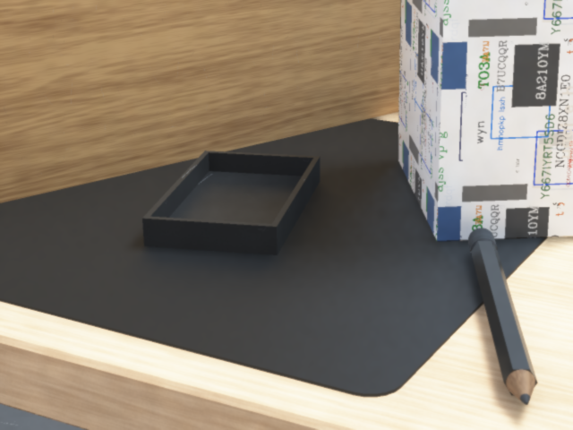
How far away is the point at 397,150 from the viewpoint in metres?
0.597

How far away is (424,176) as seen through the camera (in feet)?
1.653

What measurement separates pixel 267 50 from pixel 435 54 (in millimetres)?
151

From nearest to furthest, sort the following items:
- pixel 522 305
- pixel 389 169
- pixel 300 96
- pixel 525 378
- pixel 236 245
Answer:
pixel 525 378 → pixel 522 305 → pixel 236 245 → pixel 389 169 → pixel 300 96

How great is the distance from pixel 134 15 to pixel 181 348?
8.20 inches

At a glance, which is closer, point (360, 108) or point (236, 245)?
point (236, 245)

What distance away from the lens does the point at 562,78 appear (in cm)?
45.9

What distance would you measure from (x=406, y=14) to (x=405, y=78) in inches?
1.20

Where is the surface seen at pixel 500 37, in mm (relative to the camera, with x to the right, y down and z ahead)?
(83, -69, 452)

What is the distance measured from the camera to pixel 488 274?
0.425 m

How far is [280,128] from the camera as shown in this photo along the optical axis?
0.619m

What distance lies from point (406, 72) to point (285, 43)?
0.087 metres

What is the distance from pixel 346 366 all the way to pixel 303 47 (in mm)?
269

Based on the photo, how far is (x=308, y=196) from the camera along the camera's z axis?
0.528 meters

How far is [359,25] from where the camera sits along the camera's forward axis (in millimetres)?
631

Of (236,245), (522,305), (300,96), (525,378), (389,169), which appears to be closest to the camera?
(525,378)

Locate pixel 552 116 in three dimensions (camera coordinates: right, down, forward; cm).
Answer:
(10.6, -3.9, 46.4)

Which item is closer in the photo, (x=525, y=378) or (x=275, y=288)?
(x=525, y=378)

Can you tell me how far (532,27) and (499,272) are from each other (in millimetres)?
98

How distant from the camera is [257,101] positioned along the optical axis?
60.5 centimetres

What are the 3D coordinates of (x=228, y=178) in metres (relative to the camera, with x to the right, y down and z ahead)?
(-0.027, -0.017, 0.552)

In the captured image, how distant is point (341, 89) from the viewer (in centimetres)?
63.6
